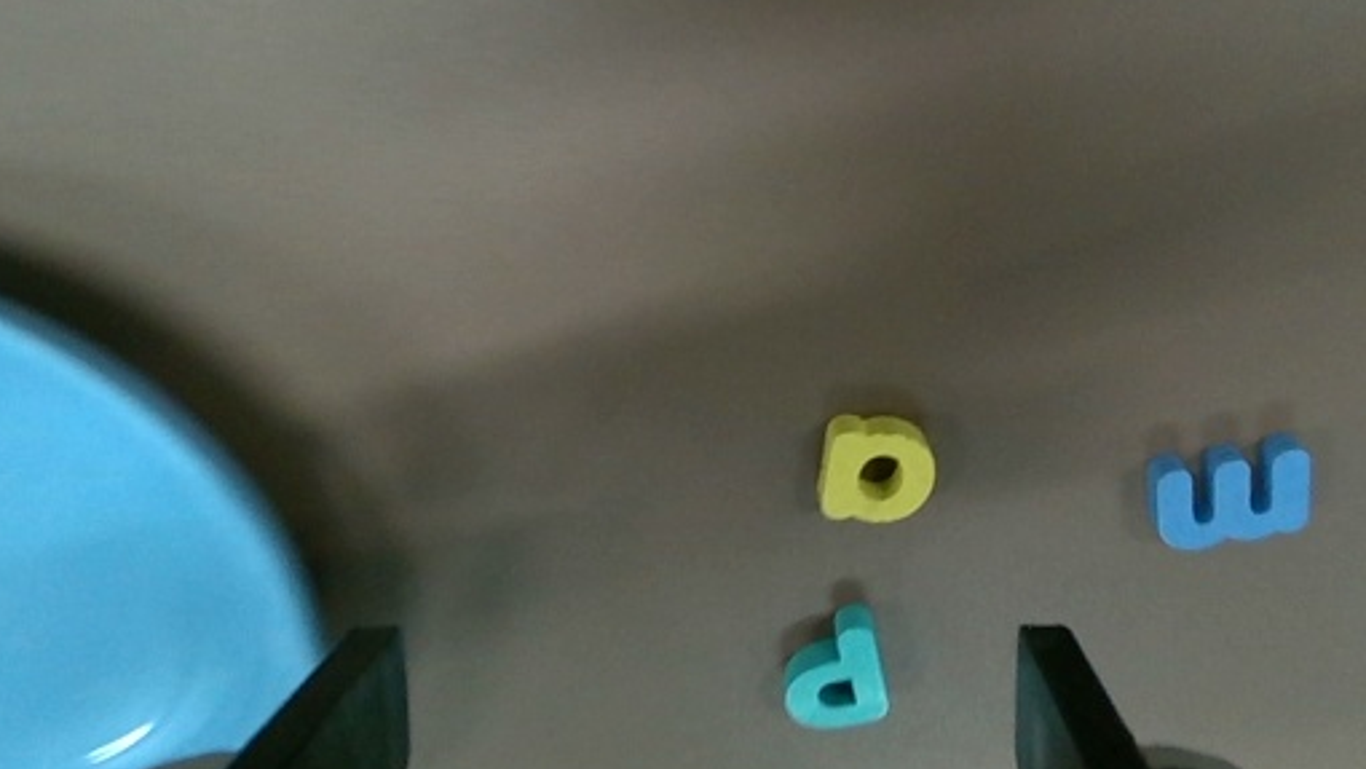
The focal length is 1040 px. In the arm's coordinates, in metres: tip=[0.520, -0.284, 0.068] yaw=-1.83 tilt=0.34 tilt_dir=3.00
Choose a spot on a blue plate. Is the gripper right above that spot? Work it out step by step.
Blue plate: at (113, 606)
Spot straight below the gripper: (717, 397)
Error right in the picture: about -0.139 m
Error up in the picture: about -0.042 m
Picture right, in the arm's axes = (cos(yaw), sin(yaw)) = (cos(-1.83), sin(-1.83)) = (-0.256, -0.967)
Picture up, in the arm's axes = (-sin(yaw), cos(yaw)) = (0.967, -0.256)
Move = error right * picture right + error up * picture up = -0.139 * (-0.256, -0.967) + (-0.042) * (0.967, -0.256) = (-0.005, 0.145) m
New position = tip + move = (0.520, -0.284) + (-0.005, 0.145) = (0.515, -0.139) m
Distance to move = sqrt((-0.005)^2 + 0.145^2) = 0.145 m
Lined up (within 0.02 m)? 0.145 >= 0.02, so no
